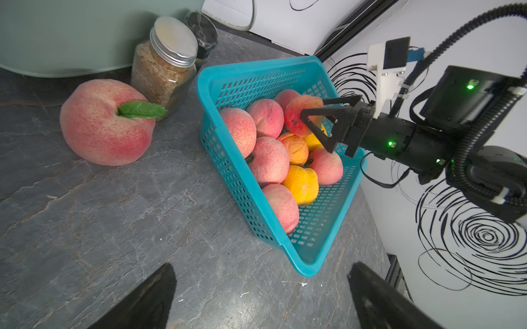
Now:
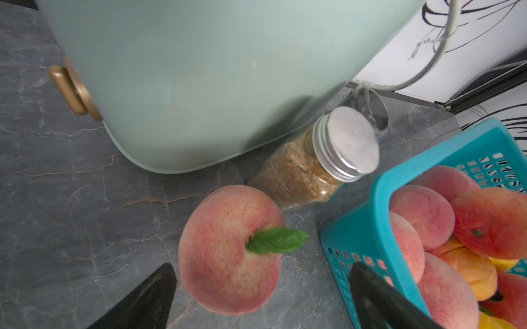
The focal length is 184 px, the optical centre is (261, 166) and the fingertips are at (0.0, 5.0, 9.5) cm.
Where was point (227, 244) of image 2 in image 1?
[96, 105]
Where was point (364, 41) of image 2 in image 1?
out of view
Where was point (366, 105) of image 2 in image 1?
[197, 23]
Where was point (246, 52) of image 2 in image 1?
out of view
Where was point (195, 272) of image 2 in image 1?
[73, 122]
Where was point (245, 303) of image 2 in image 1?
[117, 141]
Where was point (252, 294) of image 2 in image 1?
[122, 135]
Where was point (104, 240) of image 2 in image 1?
out of view
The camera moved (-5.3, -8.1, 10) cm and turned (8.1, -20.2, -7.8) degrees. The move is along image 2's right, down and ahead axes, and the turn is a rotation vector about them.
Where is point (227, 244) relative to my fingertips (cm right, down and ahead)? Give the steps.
In image 1: (96, 105)
Lens distortion: small, but non-square pixels can throw off triangulation
Depth by eye ≈ 10.6 cm
Right of the camera ≈ -2.0 cm
Down from the camera ≈ 4.2 cm
Offset = (right, down, depth) − fingertips = (-2.0, 4.2, 10.6) − (0.0, 5.0, 9.5) = (-2.0, -0.8, 1.1) cm
Between the fingers? maybe
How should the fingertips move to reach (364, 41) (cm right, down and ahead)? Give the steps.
In image 1: out of view, so can't triangulate
Depth by eye ≈ 11.6 cm
Right of the camera ≈ 6.5 cm
Down from the camera ≈ -7.4 cm
Offset = (right, down, depth) − fingertips = (6.5, -7.4, 11.6) − (0.0, 5.0, 9.5) = (6.5, -12.4, 2.1) cm
Between the fingers? no
